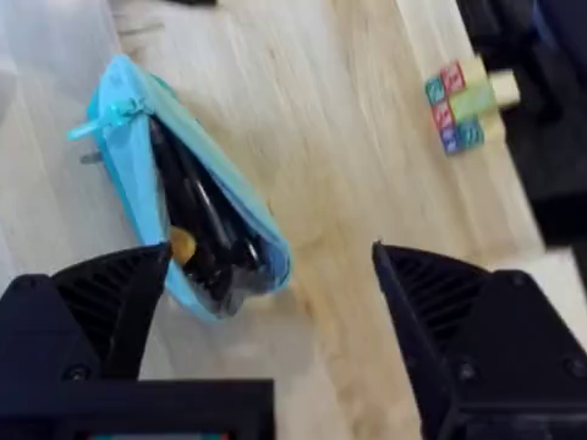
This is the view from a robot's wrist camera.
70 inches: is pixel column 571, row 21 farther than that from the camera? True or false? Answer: false
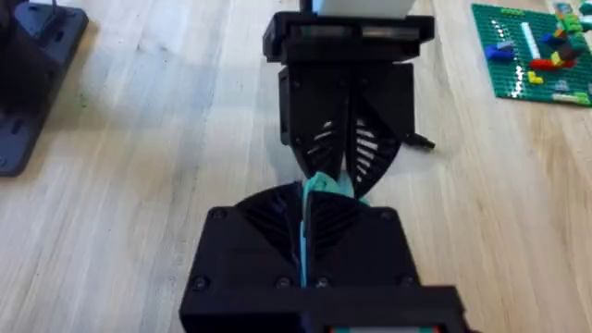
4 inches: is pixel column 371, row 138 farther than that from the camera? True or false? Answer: true
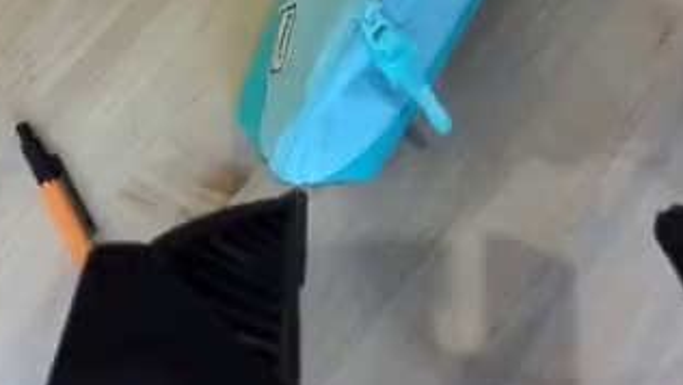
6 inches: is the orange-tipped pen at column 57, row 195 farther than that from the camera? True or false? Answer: true
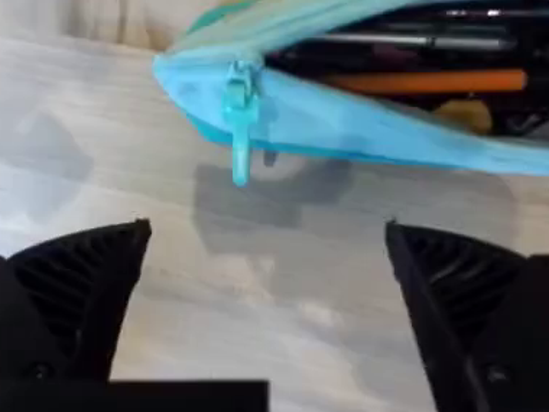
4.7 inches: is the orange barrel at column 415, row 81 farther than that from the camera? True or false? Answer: true
